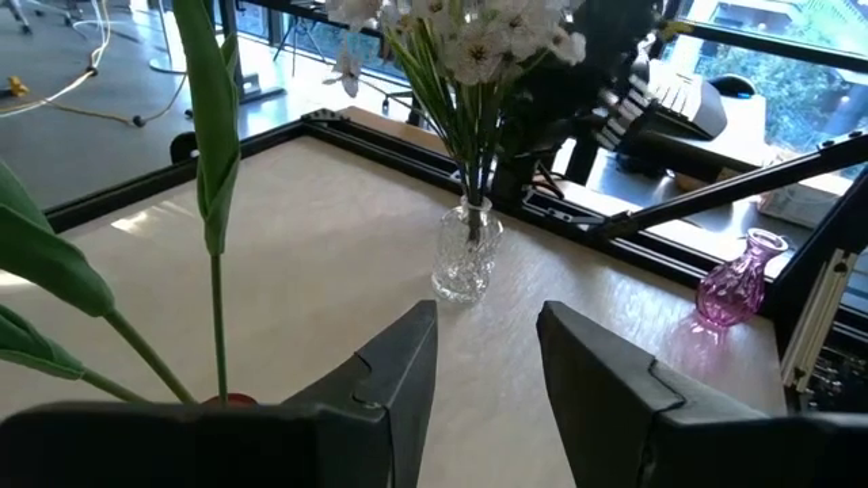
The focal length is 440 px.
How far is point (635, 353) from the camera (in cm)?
7.4
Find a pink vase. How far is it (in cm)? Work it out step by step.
Location: (730, 292)
Endpoints: (716, 324), (759, 230)
Span in pixels = √((759 - 716)² + (324 - 230)²) = 103 px
Real span ≈ 11.4 cm
Depth = focal length × real span / span in pixels = 440 × 11.4 / 103 = 48.7 cm
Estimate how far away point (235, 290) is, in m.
0.438
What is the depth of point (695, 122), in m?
0.847
